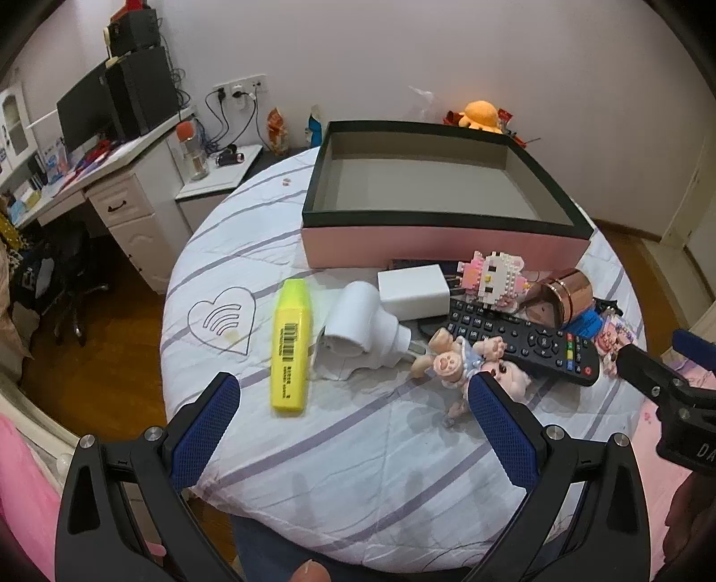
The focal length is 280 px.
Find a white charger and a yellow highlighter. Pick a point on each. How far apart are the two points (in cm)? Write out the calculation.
White charger: at (416, 292), depth ≈ 18.7 cm
Yellow highlighter: at (291, 322), depth ≈ 19.3 cm
Gap across the image ≈ 8.9 cm
Depth gap = 19.3 - 18.7 = 0.6 cm
Total distance = √(gap across the image² + depth gap²) = √(8.9² + 0.6²) = 8.9 cm
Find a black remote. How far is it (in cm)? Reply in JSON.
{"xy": [540, 350], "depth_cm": 15.6}
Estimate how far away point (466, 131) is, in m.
0.331
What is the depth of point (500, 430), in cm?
7.6
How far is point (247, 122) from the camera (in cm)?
101.0
